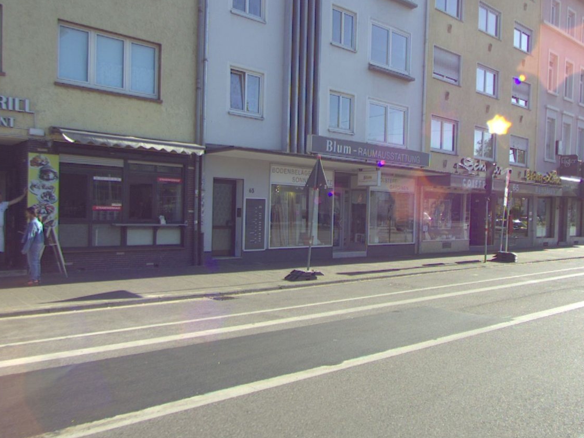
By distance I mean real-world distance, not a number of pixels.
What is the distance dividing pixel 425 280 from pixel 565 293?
123 inches

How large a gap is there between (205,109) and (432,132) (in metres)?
10.9

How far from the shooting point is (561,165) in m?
30.2

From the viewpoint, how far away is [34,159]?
11.3m

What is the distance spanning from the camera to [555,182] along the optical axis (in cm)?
2615

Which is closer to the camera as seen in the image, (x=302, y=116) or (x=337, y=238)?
(x=302, y=116)

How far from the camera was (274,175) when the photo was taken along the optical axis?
1592 centimetres

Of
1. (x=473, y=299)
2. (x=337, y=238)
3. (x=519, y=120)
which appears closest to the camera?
(x=473, y=299)

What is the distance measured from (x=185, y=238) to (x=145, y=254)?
1213 mm

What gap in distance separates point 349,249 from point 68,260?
1011cm

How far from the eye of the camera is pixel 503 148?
83.8 ft

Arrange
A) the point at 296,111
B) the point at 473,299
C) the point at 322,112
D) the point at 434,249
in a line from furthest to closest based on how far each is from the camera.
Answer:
the point at 434,249, the point at 322,112, the point at 296,111, the point at 473,299

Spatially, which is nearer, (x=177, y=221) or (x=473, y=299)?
(x=473, y=299)

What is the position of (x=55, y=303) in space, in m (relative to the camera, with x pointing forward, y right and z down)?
(8.57, -3.98, 1.36)

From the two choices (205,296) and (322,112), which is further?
(322,112)

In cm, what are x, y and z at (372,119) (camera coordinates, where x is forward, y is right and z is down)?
(2246, 345, -412)

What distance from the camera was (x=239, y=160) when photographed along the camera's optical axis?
1504cm

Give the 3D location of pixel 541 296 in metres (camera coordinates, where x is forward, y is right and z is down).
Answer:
(10.51, 4.94, 1.49)

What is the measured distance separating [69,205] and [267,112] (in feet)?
23.0

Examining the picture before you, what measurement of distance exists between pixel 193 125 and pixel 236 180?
2.16m

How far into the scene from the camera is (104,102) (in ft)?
40.6

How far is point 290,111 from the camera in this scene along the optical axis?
16124 mm

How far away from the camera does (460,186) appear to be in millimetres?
23032
